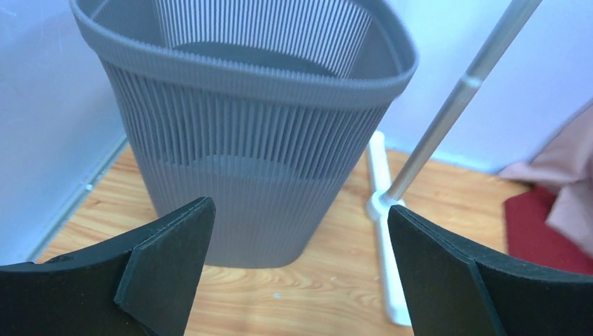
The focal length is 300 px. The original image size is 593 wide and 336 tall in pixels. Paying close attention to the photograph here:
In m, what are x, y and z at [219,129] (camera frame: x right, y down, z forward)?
(-0.057, -0.029, 0.207)

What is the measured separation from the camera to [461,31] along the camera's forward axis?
48.6 cm

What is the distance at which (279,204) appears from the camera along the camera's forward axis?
284 mm

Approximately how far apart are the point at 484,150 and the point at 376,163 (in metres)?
0.270

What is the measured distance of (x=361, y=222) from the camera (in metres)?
0.490

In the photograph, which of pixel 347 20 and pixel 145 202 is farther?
pixel 145 202

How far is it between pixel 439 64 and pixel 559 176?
1.110ft

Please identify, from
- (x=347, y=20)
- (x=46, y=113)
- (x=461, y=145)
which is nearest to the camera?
(x=347, y=20)

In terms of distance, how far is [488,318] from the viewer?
0.069 metres

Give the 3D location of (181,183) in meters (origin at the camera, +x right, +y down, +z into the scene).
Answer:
(-0.105, 0.011, 0.263)

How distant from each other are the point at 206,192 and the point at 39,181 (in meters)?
0.287

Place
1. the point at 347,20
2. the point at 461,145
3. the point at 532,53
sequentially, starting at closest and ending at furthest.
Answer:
1. the point at 347,20
2. the point at 532,53
3. the point at 461,145

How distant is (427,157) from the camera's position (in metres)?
0.407

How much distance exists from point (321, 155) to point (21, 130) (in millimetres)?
362

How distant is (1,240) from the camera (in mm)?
354

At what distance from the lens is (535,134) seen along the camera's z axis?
23.86 inches

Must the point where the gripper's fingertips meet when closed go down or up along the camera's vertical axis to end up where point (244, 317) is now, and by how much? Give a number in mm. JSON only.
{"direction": "down", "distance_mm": 156}

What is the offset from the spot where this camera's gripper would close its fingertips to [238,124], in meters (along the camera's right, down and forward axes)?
(-0.042, -0.050, 0.056)

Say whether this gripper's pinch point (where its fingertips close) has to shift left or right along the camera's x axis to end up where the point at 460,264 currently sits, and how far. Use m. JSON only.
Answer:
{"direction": "right", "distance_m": 0.044}

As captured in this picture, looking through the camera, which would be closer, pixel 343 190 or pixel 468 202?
pixel 343 190

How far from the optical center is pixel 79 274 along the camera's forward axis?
6.1 centimetres

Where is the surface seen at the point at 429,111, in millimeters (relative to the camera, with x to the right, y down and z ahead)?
(253, -118, 596)

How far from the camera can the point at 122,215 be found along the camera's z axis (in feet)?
1.347

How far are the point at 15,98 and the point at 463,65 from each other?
64.1 cm

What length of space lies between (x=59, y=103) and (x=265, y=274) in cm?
35.3

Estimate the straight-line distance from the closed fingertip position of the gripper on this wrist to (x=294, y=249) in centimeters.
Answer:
24.2

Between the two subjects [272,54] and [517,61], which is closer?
[272,54]
